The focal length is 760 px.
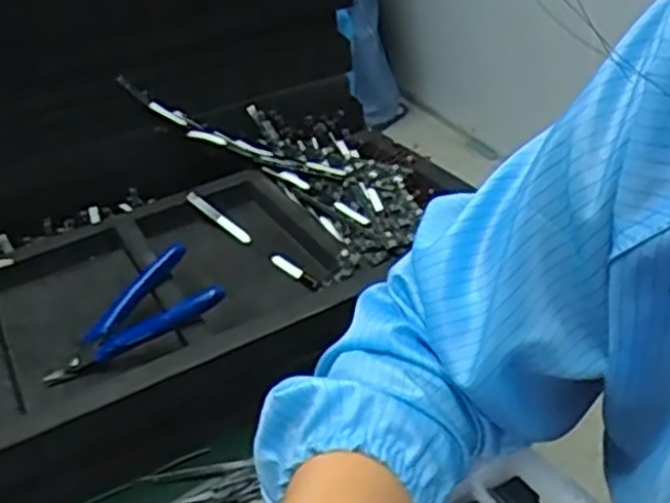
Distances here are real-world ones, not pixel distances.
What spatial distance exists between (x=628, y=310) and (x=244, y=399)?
289 mm

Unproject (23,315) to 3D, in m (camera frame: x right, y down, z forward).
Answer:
(-0.233, 0.048, 0.571)

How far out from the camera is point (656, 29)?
0.260m

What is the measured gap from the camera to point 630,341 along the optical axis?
27.3 cm

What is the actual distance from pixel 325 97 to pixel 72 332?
36.3 cm

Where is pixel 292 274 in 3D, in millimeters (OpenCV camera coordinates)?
(-31, 17, 563)

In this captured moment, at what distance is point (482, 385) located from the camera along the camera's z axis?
0.305 metres

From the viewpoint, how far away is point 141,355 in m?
0.489

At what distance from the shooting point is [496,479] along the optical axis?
0.366 m

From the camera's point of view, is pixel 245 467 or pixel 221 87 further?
pixel 221 87

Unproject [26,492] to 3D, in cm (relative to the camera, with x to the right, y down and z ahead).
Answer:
(-17.6, 13.8, 43.7)

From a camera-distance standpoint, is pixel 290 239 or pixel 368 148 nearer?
pixel 290 239

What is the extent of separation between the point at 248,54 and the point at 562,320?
1.618ft

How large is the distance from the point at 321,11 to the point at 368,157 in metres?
0.175

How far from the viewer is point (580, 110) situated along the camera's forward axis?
26.8 centimetres

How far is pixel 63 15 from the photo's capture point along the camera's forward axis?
0.673 metres

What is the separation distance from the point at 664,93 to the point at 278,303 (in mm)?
330

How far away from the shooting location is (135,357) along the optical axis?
0.489m

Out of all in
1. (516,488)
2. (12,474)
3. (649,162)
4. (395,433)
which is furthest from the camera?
(12,474)

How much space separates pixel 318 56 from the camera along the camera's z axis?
77.8 centimetres

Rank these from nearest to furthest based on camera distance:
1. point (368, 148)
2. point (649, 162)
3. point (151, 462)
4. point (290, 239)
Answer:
point (649, 162) < point (151, 462) < point (290, 239) < point (368, 148)

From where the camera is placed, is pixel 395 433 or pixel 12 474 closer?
pixel 395 433

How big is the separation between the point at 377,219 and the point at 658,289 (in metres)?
0.334
